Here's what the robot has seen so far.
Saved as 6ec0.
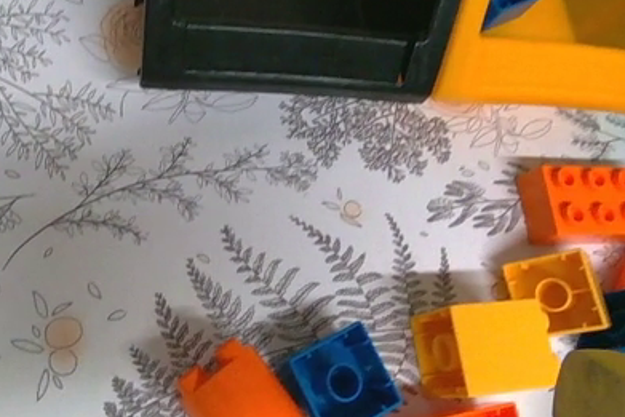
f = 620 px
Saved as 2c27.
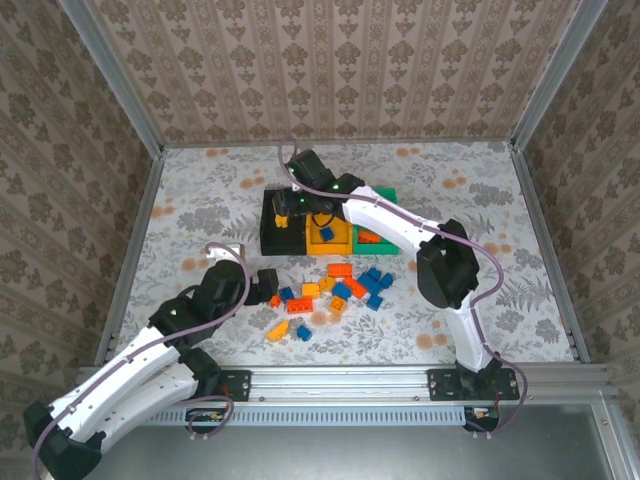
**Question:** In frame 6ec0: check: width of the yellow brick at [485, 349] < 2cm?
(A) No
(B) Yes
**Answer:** (A) No

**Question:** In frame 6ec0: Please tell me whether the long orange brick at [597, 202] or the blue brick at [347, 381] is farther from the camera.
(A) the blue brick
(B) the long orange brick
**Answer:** (B) the long orange brick

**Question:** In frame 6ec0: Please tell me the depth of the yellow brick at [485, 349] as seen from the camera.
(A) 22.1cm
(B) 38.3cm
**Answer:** (A) 22.1cm

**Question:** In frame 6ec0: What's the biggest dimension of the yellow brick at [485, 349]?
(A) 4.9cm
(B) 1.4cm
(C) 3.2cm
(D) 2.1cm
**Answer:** (A) 4.9cm

